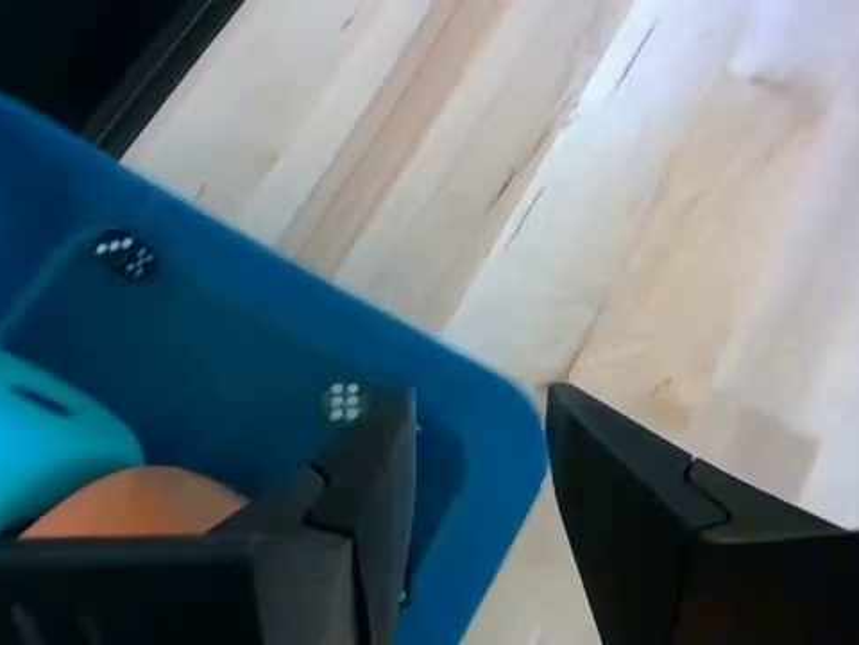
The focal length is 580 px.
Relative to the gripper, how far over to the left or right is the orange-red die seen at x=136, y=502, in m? For the orange-red die seen at x=136, y=502: 0.075 metres left.
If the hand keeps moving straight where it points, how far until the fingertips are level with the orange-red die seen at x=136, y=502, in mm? 7 millimetres along the approach axis.
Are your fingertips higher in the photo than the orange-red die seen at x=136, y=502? Yes.
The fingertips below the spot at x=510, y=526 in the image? No.
